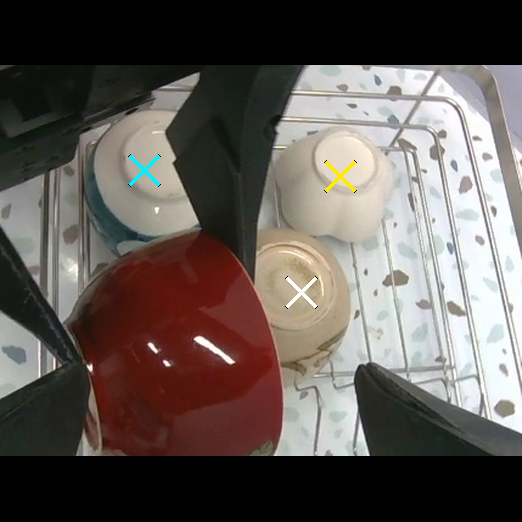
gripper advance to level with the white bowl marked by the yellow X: 224 mm
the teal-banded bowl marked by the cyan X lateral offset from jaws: 50 mm to the left
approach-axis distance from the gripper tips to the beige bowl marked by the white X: 122 mm
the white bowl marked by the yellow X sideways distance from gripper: 88 mm to the right
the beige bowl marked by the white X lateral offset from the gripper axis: 50 mm to the right
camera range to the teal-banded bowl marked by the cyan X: 305 mm
